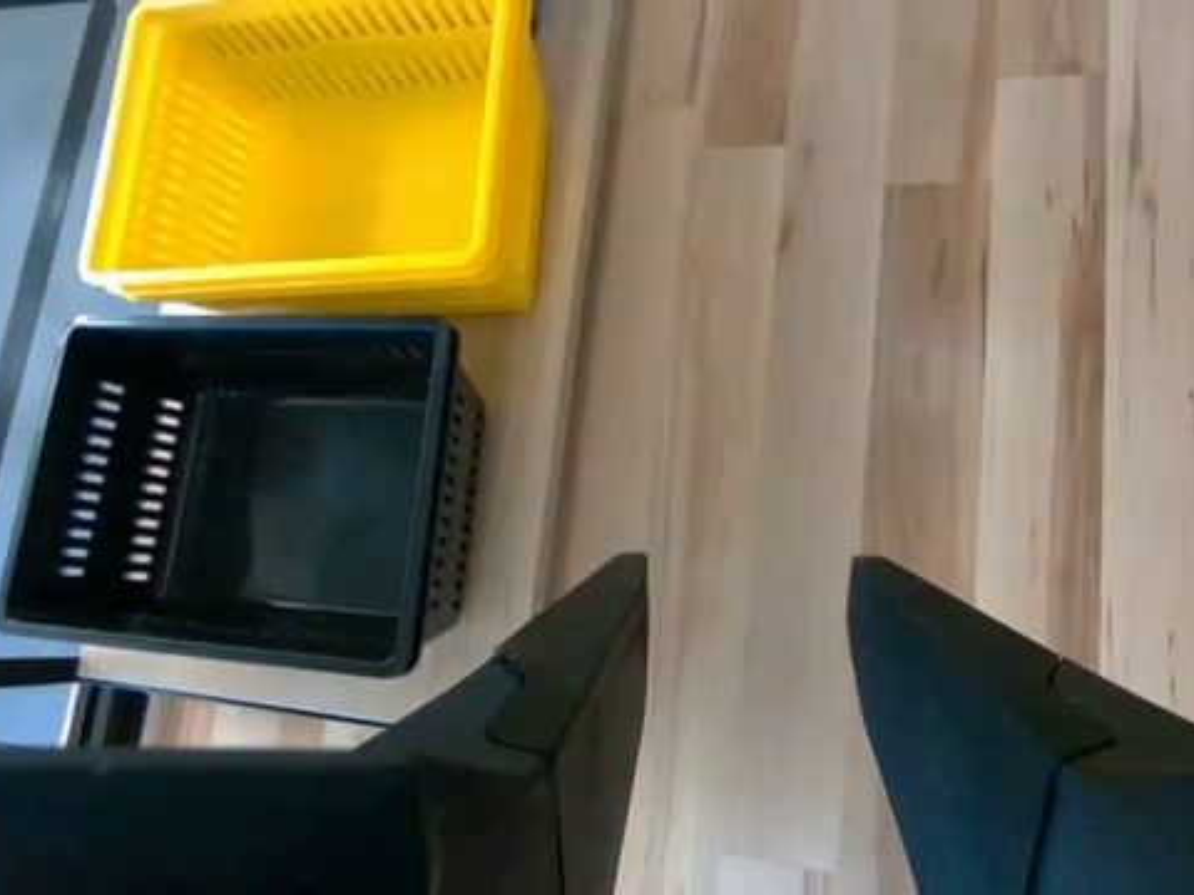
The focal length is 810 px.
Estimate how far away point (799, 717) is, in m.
0.313
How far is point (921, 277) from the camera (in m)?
0.337
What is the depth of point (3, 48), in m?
1.834
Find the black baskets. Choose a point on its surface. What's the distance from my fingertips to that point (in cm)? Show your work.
Where the fingertips would meet: at (764, 595), depth ≈ 11.0 cm
Black baskets: at (237, 493), depth ≈ 33.1 cm
Forward = object depth − fingertip depth = 33.1 − 11.0 = 22.1 cm
Right of the fingertips ≈ -19.7 cm
Down from the fingertips ≈ -0.3 cm
Total distance = √(forward² + right² + down²) = √(22.1² + (-19.7)² + (-0.3)²) = 29.6 cm
